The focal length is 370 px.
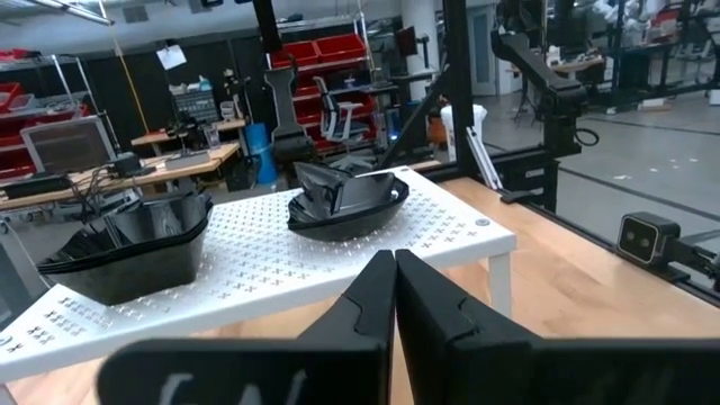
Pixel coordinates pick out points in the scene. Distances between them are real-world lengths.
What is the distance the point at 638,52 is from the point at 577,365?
5.729 meters

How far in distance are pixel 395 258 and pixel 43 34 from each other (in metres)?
4.996

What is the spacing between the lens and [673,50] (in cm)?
416.1

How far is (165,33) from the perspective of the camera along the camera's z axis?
391.7 centimetres

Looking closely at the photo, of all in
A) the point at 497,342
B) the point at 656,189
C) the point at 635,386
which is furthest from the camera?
the point at 656,189

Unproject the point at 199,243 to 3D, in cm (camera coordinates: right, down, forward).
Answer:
(-10.2, 2.4, 22.8)

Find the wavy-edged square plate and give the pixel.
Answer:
(128,243)

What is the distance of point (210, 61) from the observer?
14.096 feet

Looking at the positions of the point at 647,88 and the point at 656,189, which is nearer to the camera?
the point at 656,189

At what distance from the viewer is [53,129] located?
2.636 m

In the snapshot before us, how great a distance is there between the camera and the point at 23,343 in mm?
201

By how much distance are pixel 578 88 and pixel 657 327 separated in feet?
2.067

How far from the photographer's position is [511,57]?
86.8 centimetres

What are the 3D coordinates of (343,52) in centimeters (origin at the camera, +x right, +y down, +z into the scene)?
(-23.2, -185.9, 439.3)

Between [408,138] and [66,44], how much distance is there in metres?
4.480

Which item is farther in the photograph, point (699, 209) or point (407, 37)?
point (407, 37)

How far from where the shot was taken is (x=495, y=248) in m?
0.231

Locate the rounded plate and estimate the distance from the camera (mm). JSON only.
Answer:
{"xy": [350, 205], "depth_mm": 250}

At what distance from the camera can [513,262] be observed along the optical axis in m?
0.448
